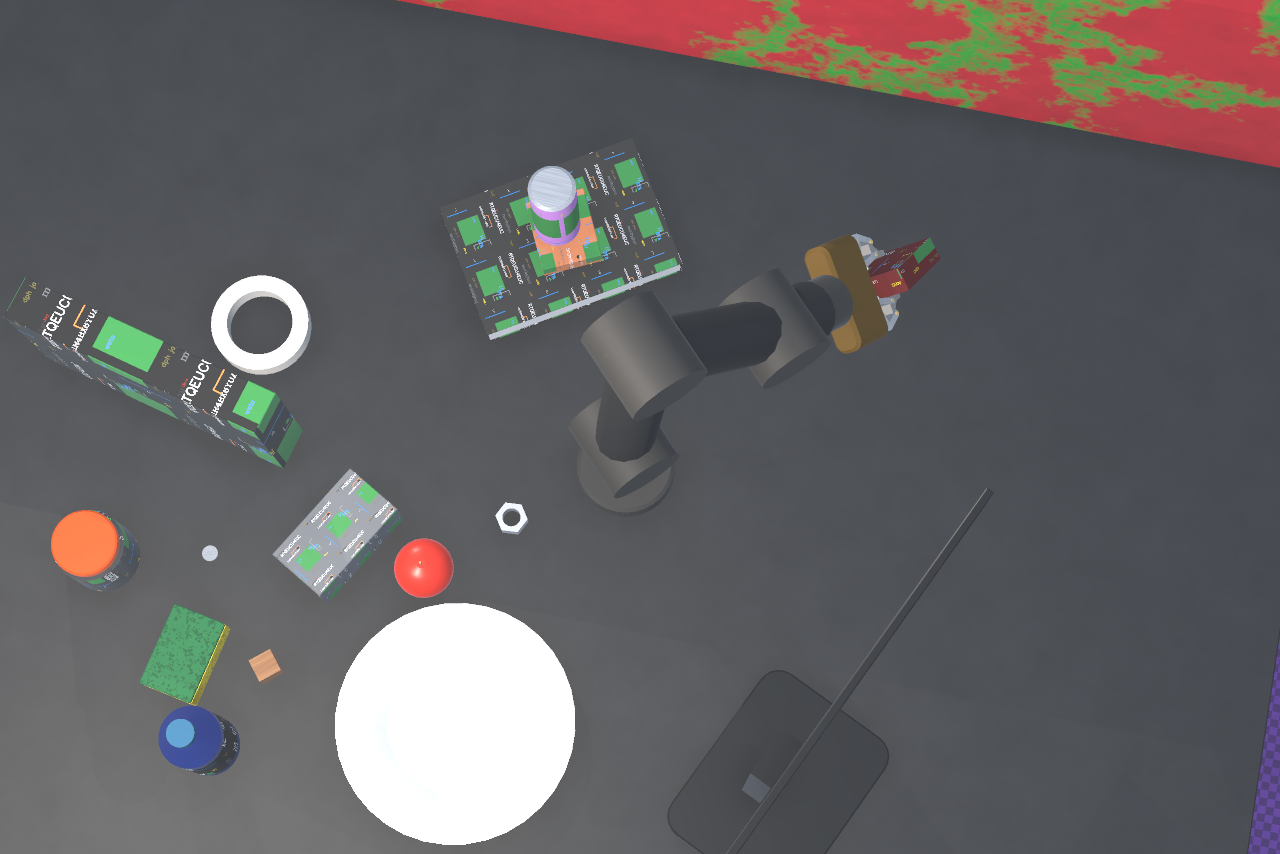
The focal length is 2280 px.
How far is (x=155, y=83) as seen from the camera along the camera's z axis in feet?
8.926

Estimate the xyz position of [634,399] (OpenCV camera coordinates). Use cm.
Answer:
(-0.5, -2.6, 212.8)

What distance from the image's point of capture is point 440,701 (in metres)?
2.553

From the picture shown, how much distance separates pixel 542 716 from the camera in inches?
100.08

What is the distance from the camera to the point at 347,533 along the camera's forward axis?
253.7cm

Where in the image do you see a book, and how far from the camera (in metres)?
[513, 256], 2.636 metres

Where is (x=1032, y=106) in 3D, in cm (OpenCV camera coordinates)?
(45.7, -37.3, 265.5)

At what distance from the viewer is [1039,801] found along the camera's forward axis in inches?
99.43

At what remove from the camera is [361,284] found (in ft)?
8.739

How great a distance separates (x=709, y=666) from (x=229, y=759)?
542mm

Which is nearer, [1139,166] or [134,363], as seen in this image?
[134,363]

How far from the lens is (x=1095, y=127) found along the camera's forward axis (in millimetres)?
2678

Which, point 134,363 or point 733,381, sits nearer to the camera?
point 134,363

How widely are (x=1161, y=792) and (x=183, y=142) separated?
1.356 m

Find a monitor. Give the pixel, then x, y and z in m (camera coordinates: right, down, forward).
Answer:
(819,778), at (0.199, 0.389, 2.524)

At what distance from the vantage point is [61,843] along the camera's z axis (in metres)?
2.528

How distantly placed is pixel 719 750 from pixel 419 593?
37.7 centimetres

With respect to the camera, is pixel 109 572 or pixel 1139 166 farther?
pixel 1139 166

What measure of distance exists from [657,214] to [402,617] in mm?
550
